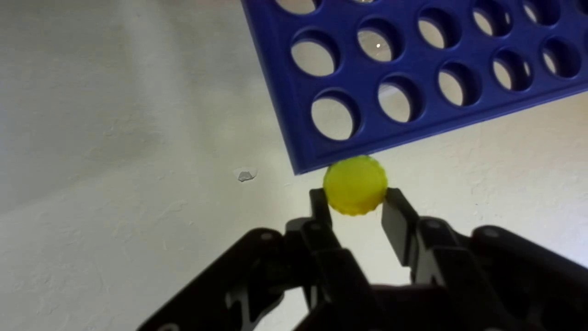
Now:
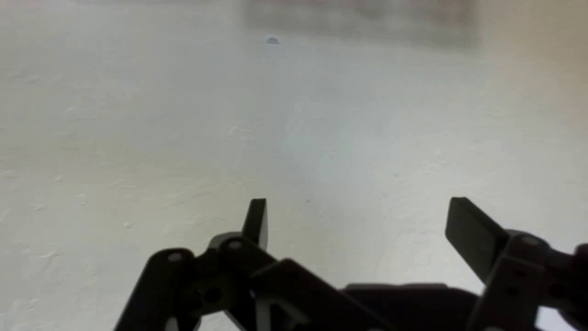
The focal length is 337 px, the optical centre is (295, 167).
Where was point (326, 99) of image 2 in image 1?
hidden
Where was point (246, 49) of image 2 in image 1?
[221, 199]
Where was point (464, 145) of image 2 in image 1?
[466, 216]
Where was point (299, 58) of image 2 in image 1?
[284, 186]
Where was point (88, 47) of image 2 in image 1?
[11, 283]
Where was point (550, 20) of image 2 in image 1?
hidden
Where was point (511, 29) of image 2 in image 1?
hidden
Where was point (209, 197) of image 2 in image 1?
out of view
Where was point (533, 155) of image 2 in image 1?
[521, 199]
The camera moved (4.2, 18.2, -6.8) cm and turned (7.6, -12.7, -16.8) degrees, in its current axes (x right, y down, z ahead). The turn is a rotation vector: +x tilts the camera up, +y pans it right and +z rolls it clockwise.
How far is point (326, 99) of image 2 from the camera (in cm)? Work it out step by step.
Match in image 1: hidden, so can't triangulate
Estimated depth ≈ 36.0 cm
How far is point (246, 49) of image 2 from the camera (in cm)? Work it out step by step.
Match in image 1: (221, 199)
Lens distortion: small
Without the rotation = (221, 199) rotated by (-7.6, 12.7, 16.8) degrees = (283, 231)
Shift in y = 231 - 49 = 182 px
Pixels from centre = 231 - 167 = 64 px
Depth = (focal length * move down - pixels from centre * move ahead) / shift = (337 * 18.2 - 64 * (-6.8)) / 182 = (6133.4 - (-435.2)) / 182 = 6568.6 / 182 = 36.1 cm
